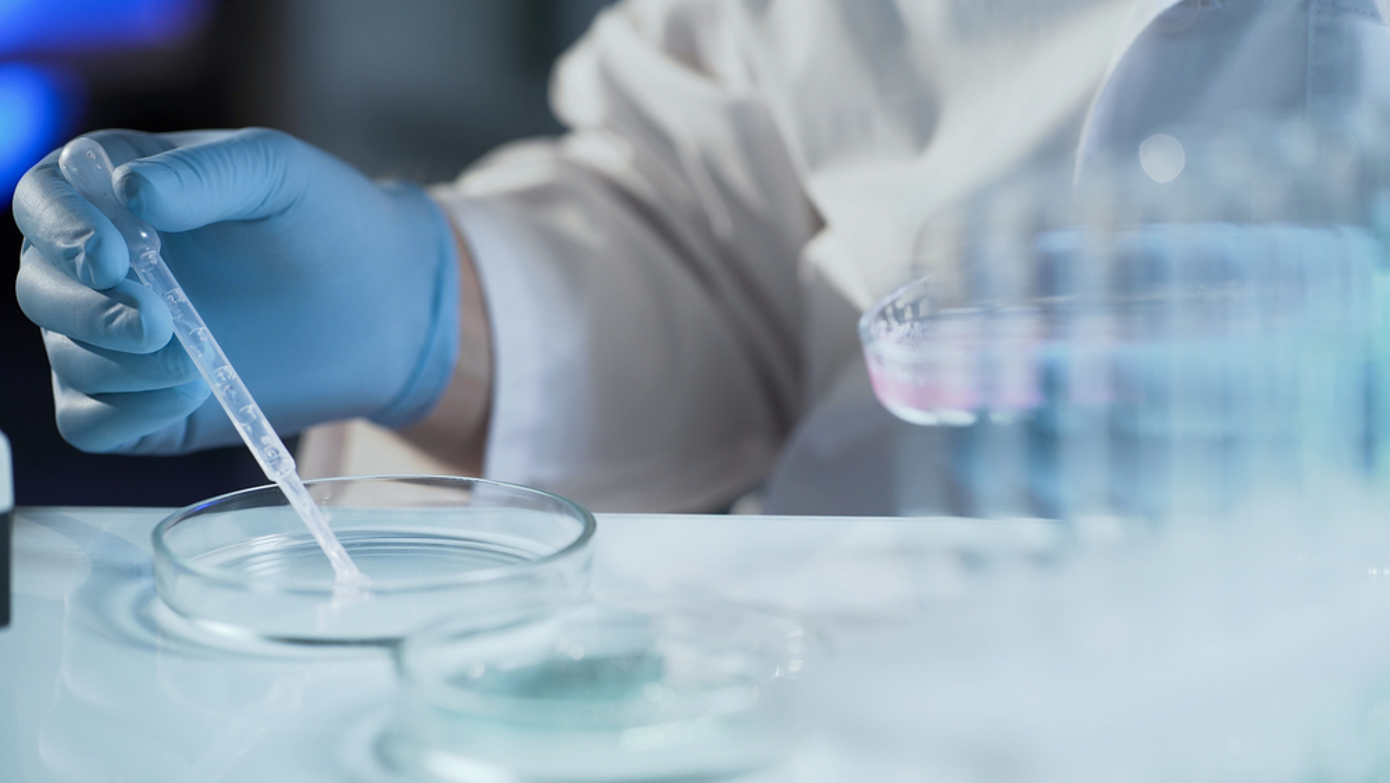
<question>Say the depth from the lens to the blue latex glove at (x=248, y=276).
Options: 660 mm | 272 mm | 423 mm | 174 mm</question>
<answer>423 mm</answer>
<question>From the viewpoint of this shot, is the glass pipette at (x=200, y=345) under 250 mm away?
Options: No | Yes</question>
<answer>No</answer>
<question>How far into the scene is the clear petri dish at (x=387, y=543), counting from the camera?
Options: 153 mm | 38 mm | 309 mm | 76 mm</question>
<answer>309 mm</answer>
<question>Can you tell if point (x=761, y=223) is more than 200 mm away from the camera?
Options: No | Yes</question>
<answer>Yes</answer>
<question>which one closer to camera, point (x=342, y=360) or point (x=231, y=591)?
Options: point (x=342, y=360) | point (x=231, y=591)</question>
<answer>point (x=231, y=591)</answer>
